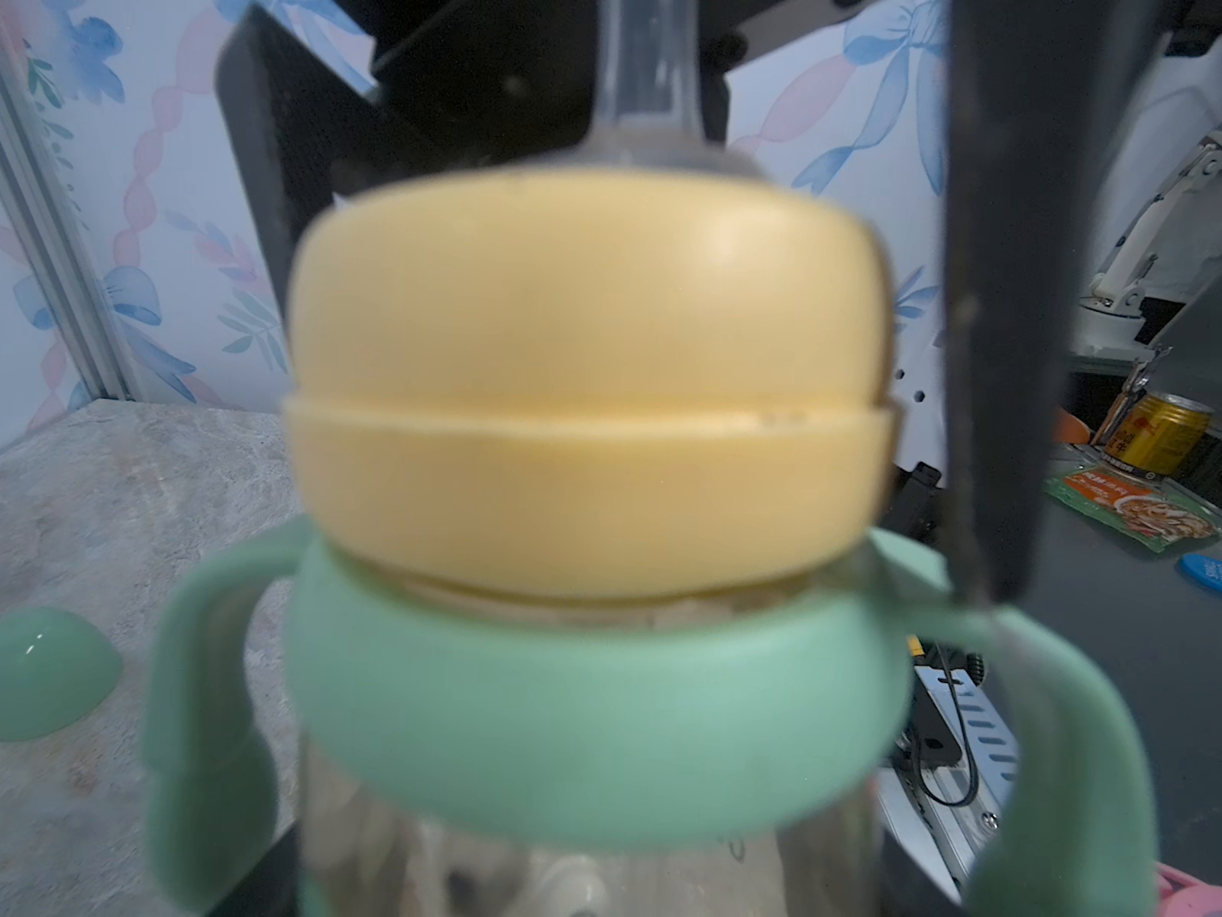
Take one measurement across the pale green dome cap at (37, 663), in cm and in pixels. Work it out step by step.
Real size ≈ 6.6 cm
Endpoints: (11, 611), (68, 725)
Size in pixels = sqrt((68 - 11)^2 + (725 - 611)^2) = 127 px
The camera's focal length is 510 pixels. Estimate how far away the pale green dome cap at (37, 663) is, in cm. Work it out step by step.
Distance from the camera = focal length * real size / size in pixels = 510 * 6.6 / 127 = 26.5 cm
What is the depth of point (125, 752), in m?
0.279
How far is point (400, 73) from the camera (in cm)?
9.6
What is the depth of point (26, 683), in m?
0.273
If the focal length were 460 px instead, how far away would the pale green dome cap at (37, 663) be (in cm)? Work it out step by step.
Distance from the camera = focal length * real size / size in pixels = 460 * 6.6 / 127 = 23.9 cm
